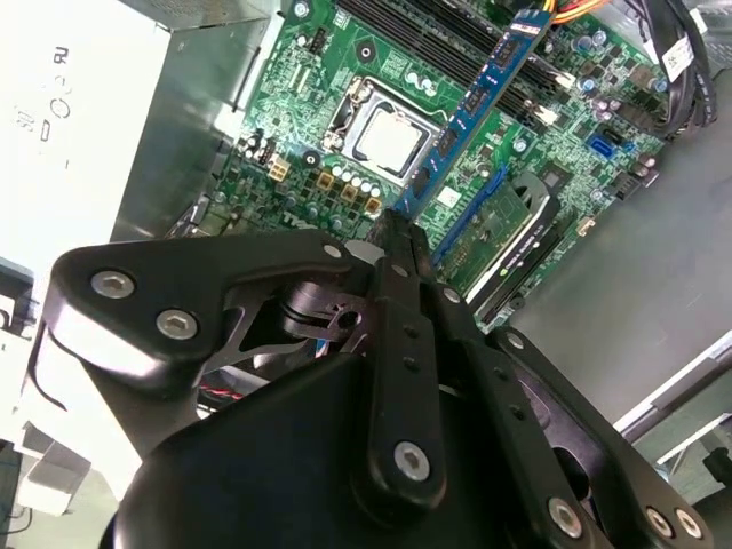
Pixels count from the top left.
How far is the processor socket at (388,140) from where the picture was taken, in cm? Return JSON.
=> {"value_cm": 28.8}
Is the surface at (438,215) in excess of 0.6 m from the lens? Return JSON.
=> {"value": false}
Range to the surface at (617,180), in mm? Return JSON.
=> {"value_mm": 298}
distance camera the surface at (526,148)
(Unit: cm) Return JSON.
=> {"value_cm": 29.3}
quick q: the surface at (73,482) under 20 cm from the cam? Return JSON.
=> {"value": false}
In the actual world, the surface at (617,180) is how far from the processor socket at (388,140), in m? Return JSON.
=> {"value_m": 0.154}
